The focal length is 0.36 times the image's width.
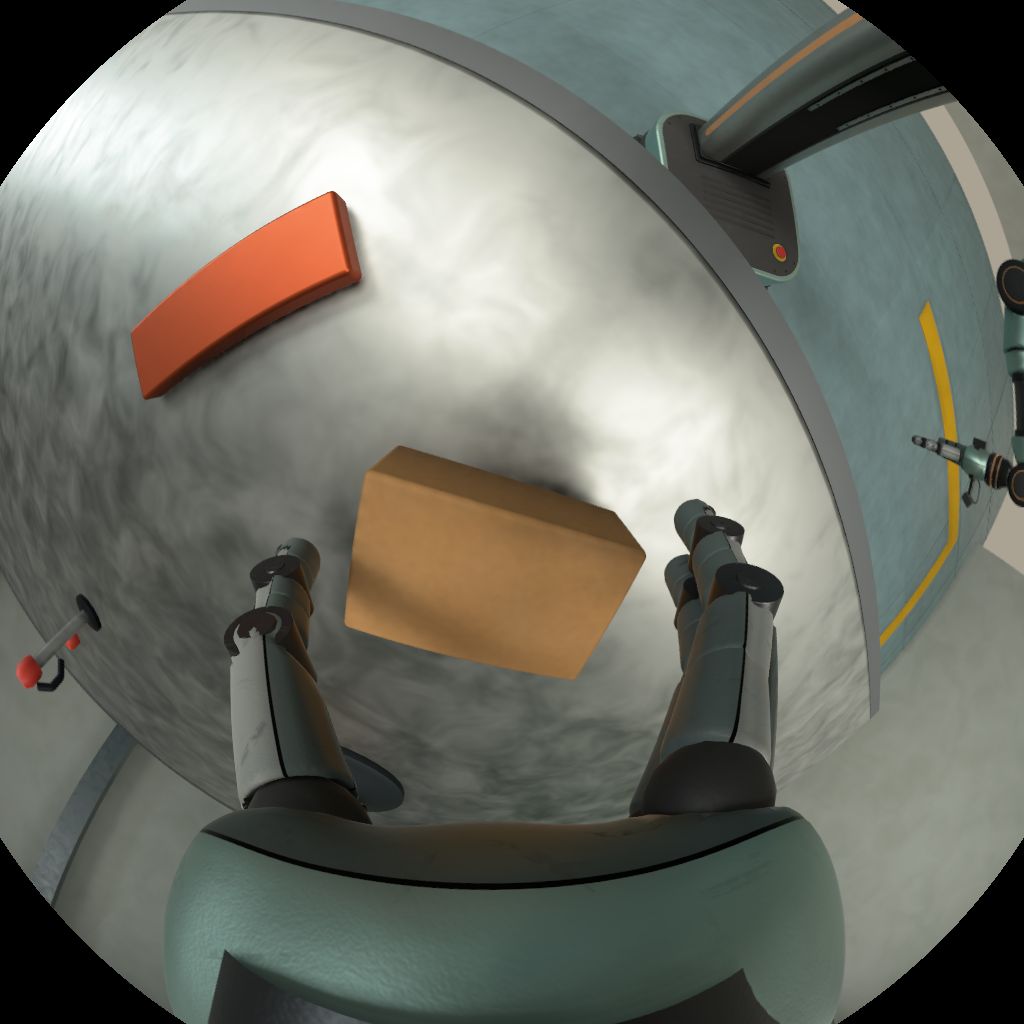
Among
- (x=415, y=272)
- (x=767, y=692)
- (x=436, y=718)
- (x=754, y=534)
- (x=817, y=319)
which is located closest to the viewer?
(x=767, y=692)

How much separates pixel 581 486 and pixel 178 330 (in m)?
0.24

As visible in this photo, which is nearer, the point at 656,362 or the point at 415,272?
the point at 415,272

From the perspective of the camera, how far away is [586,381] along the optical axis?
166mm

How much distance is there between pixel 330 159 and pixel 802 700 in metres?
0.63

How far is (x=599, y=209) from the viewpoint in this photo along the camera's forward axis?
132 millimetres

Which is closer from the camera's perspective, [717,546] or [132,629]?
[717,546]

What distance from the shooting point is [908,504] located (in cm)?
115.7

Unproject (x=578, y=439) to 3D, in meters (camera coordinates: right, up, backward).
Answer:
(0.033, 0.036, -0.177)

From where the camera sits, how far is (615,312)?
6.04 inches

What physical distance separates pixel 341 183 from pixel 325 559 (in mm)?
212

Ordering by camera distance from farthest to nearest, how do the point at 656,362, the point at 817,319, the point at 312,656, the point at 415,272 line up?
1. the point at 817,319
2. the point at 312,656
3. the point at 656,362
4. the point at 415,272

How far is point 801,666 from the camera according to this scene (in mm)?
268

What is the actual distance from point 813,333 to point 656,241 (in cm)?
132.5

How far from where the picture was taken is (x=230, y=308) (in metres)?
0.12

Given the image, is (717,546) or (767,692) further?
(717,546)

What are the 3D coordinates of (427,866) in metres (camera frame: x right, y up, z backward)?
(-0.008, -0.032, -0.021)

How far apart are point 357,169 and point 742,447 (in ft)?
0.86

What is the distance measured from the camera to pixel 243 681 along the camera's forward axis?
5.4 cm

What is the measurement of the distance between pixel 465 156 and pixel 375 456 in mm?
164

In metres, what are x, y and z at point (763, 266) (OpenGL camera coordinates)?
(0.607, 0.592, -0.593)

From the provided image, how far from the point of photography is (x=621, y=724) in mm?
269

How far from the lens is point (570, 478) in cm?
18.5
